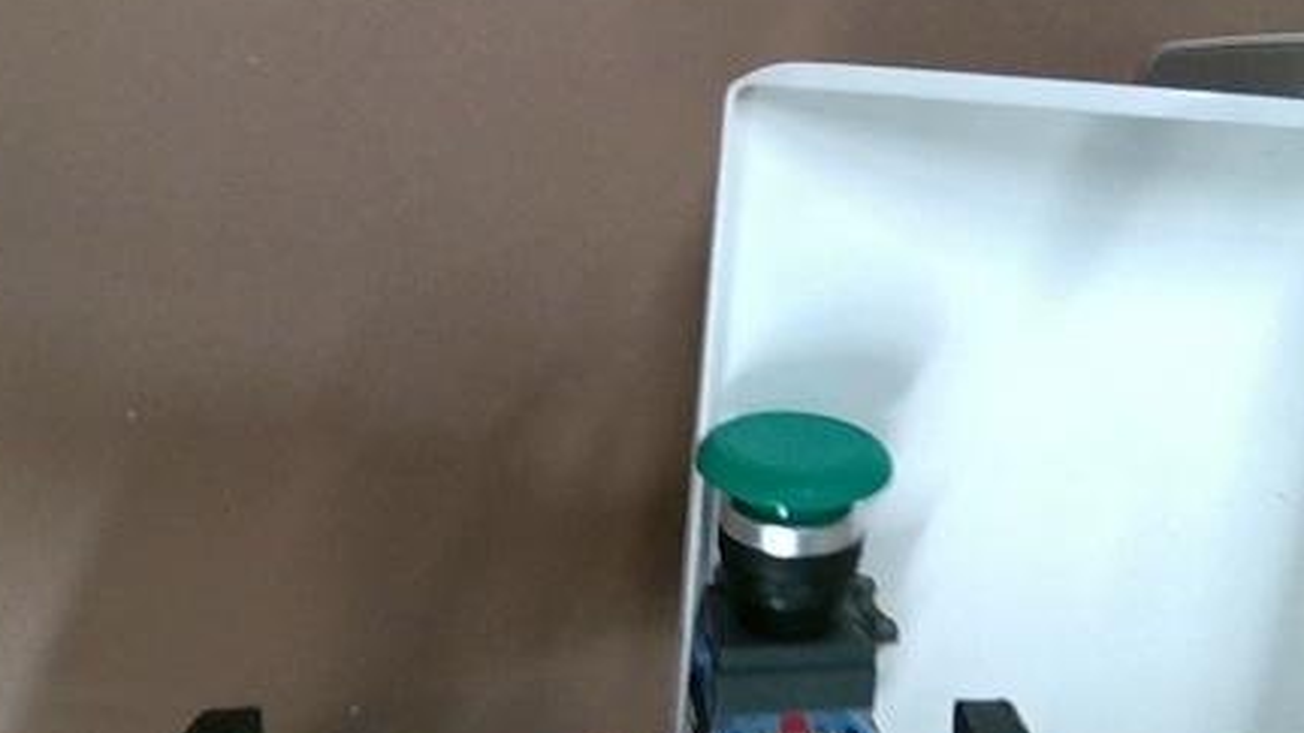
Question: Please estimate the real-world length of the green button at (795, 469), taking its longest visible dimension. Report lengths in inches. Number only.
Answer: 1.4

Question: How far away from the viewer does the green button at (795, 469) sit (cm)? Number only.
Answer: 21.8

